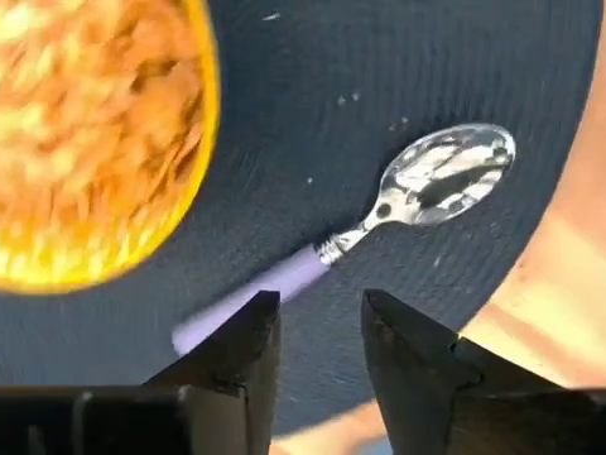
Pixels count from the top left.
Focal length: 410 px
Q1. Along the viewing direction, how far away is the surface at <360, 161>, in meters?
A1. 0.166 m.

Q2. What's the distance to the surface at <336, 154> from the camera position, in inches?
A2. 6.5 in.

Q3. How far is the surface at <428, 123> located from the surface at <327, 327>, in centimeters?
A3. 10.0 cm.

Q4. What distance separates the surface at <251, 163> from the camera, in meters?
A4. 0.166 m.

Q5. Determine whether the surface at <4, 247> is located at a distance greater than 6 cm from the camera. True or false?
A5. True.

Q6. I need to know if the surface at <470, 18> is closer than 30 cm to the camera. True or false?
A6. True.

